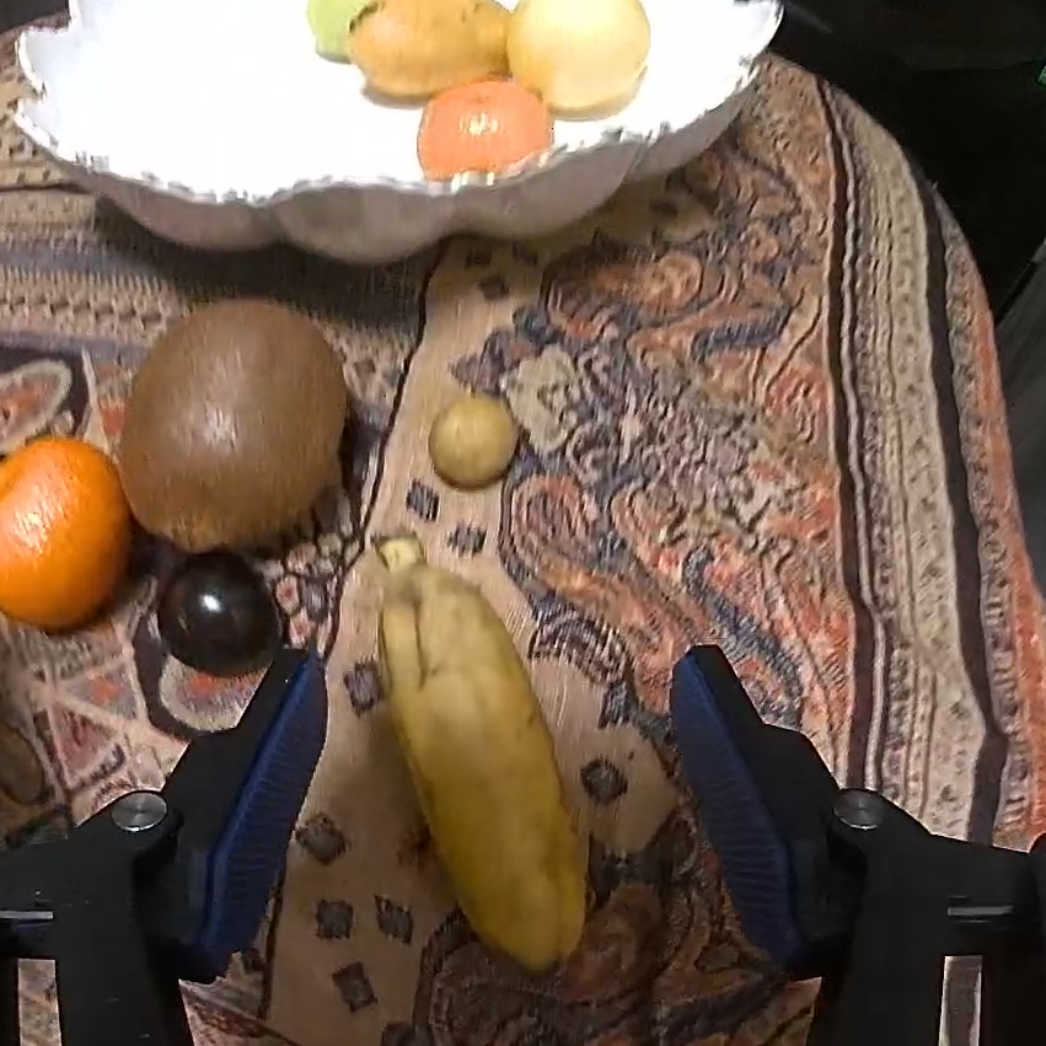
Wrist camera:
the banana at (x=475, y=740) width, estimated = 2.9 cm
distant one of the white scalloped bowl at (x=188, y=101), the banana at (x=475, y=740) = The white scalloped bowl
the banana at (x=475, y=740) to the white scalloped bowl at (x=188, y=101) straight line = 27.7 cm
